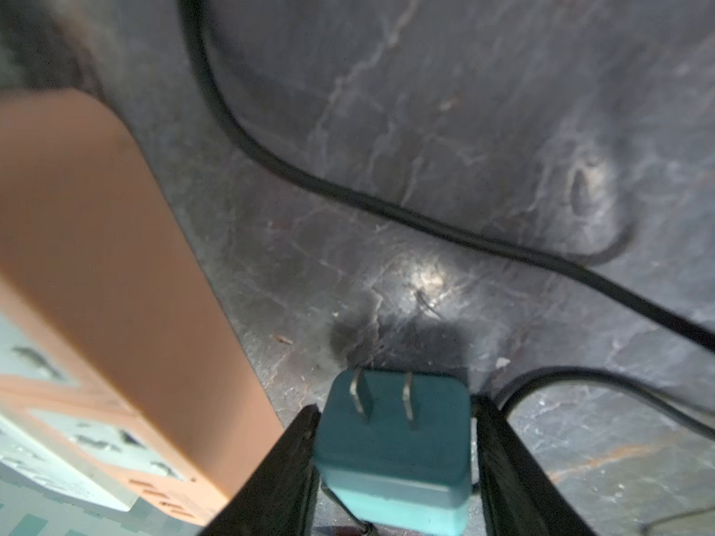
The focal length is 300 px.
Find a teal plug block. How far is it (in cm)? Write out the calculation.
Location: (393, 456)
Opposite edges: (314, 445), (470, 458)
Size in the image = sqrt((470 - 314)^2 + (458 - 445)^2) = 157 px
Physical size ≈ 4.1 cm
Depth = focal length * physical size / size in the image = 300 * 4.1 / 157 = 7.8 cm
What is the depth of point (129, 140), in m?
0.06
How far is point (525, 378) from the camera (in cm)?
8.4
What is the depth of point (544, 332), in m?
0.07
